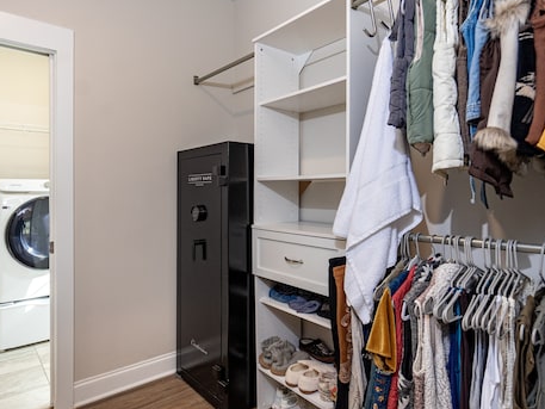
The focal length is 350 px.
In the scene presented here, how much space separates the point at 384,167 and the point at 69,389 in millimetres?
2004

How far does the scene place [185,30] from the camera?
234cm

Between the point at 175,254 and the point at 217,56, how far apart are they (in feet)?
4.85

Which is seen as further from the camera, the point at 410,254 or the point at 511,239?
the point at 410,254

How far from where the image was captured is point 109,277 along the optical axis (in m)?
2.04

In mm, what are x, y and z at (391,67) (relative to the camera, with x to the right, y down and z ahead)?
(412, -483, 1253)

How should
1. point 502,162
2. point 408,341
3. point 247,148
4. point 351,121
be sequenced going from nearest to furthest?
point 502,162, point 408,341, point 351,121, point 247,148

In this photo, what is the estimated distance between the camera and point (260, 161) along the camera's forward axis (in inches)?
75.0

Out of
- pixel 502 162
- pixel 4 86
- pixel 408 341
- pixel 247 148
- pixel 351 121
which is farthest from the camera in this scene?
pixel 4 86

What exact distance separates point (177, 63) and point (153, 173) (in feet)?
2.55

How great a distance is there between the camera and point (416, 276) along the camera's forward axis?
1.29 m

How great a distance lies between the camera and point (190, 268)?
219 centimetres

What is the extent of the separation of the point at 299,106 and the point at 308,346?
132 centimetres

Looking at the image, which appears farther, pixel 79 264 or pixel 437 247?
pixel 79 264

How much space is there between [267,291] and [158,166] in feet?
3.47

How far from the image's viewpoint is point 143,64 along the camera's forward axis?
7.01ft

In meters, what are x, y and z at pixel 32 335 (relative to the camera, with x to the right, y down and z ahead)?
(-2.00, 1.09, 2.78)

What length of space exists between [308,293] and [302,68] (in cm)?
129

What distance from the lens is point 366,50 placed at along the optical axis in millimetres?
1484

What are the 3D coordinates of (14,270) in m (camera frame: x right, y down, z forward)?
(-2.12, 0.54, 2.70)

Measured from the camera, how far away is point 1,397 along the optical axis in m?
2.04

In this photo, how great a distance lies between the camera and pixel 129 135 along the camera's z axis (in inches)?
82.3

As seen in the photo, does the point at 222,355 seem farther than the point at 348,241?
Yes
